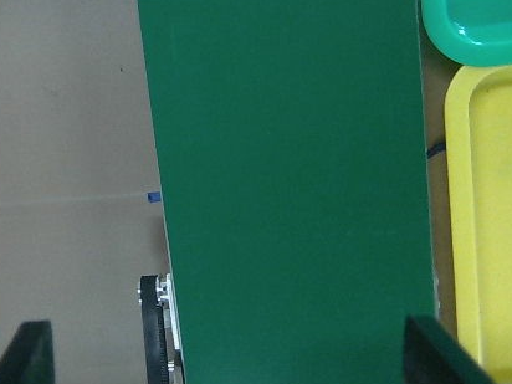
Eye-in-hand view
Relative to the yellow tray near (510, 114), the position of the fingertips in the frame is lower.
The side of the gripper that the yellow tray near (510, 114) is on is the right.
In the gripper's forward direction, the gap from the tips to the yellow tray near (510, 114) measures 0.218 metres.
